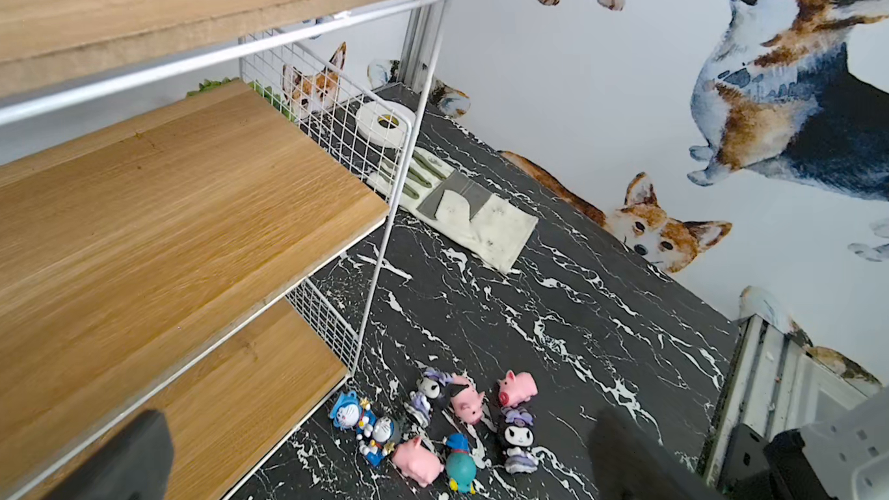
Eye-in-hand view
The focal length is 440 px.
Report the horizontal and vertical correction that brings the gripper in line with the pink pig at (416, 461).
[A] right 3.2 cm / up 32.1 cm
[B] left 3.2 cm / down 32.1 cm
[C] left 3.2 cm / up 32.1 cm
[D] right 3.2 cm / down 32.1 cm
D
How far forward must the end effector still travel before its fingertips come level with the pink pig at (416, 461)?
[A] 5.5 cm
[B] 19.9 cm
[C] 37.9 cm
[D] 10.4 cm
B
